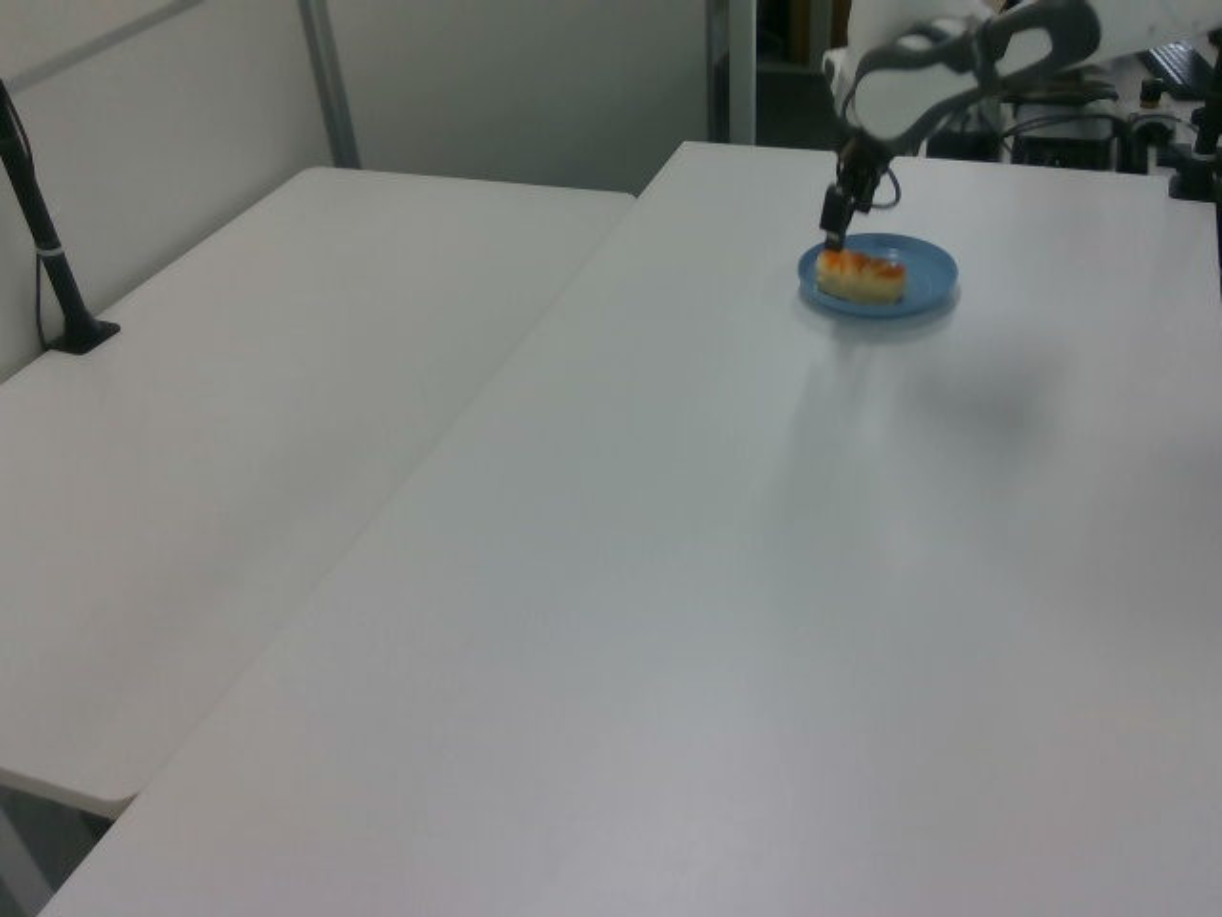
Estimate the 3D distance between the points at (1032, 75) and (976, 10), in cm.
17.1
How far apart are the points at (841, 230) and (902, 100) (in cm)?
26.3
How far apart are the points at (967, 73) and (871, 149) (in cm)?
25.2
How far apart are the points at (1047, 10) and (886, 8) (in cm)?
21.9
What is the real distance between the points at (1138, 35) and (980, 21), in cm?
20.6
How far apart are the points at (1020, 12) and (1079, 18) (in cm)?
5.3
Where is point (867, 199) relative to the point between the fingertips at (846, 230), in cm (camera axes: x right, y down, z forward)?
2.6, -3.8, 0.1
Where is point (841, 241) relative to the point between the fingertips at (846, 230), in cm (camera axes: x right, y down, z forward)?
-1.5, 2.1, -3.9
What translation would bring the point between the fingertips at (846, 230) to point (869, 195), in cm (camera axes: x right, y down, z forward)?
2.7, -4.1, -0.4
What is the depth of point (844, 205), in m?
1.316
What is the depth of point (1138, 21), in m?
0.947
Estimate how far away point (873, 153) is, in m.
1.294
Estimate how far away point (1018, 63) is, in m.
1.005
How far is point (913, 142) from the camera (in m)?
1.124
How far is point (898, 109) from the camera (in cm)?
109.9
